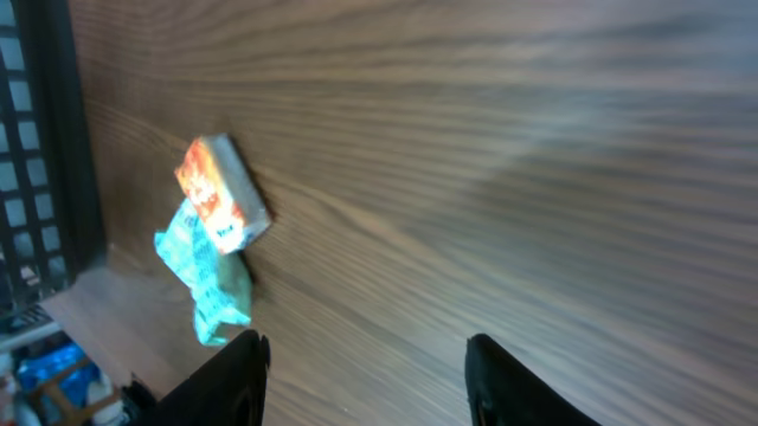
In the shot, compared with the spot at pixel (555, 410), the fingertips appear higher.
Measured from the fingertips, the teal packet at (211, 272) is 23.3cm away.
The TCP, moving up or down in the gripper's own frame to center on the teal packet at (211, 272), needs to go 9.2cm down.
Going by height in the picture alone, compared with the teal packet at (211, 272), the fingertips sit lower.
